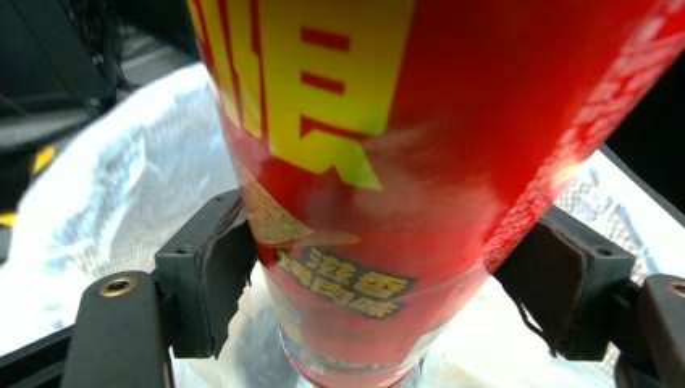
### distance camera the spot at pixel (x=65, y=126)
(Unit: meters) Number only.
1.333

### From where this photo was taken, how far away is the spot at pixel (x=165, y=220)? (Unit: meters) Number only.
0.185

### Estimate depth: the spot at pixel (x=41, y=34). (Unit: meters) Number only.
1.153

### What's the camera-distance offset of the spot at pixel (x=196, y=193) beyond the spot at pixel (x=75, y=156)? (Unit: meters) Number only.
0.070

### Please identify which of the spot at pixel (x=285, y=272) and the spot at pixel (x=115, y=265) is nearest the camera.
spot at pixel (x=285, y=272)

